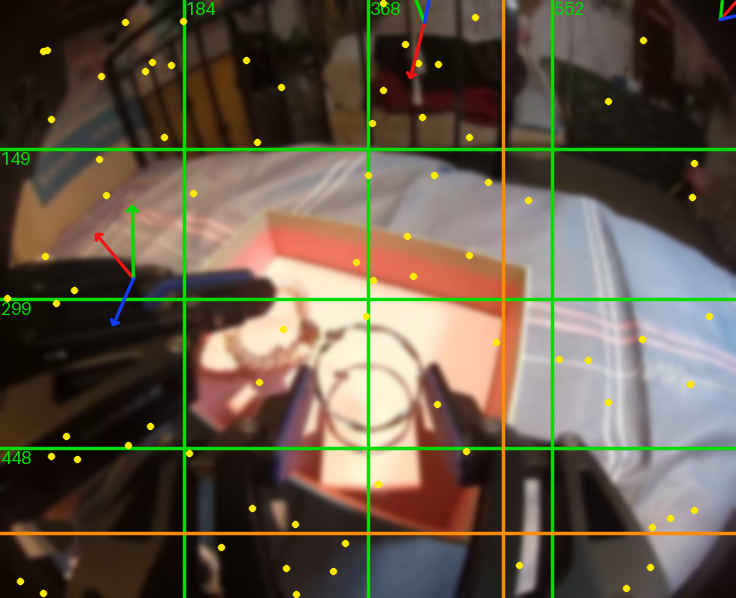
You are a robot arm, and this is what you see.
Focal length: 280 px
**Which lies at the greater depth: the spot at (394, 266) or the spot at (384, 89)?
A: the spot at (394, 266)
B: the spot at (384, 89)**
B: the spot at (384, 89)

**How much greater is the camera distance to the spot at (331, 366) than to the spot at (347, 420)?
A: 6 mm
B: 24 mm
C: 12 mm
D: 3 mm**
B: 24 mm

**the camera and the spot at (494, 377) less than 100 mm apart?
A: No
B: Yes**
A: No

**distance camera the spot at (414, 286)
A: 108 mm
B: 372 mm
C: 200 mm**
C: 200 mm

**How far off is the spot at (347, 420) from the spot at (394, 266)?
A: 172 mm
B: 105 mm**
B: 105 mm

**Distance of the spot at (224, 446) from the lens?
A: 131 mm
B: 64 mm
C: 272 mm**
B: 64 mm

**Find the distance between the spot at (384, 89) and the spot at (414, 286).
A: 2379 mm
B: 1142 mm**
B: 1142 mm

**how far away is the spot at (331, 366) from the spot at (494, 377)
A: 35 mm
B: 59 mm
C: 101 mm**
C: 101 mm

